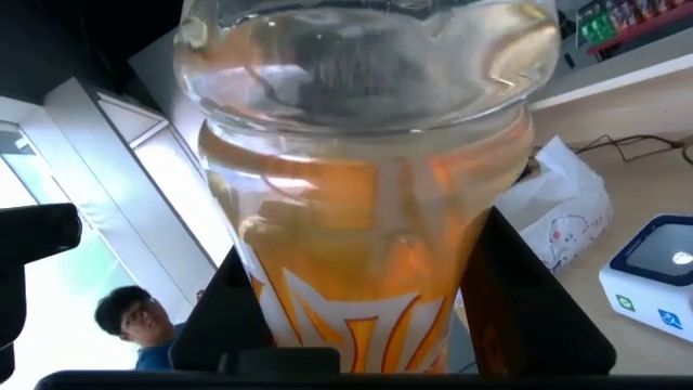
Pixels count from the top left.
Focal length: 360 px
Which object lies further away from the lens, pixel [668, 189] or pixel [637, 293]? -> Pixel [668, 189]
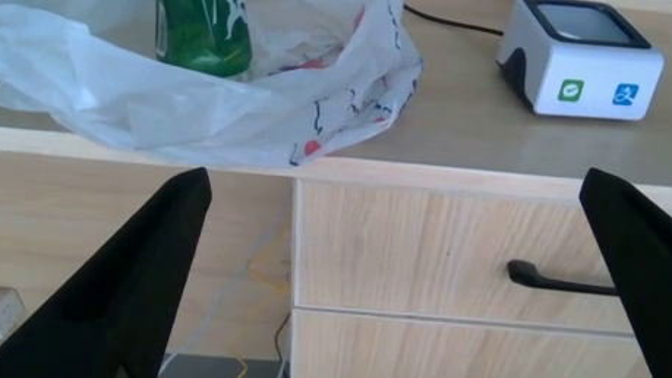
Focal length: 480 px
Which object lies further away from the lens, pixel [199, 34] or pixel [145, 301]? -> Pixel [199, 34]
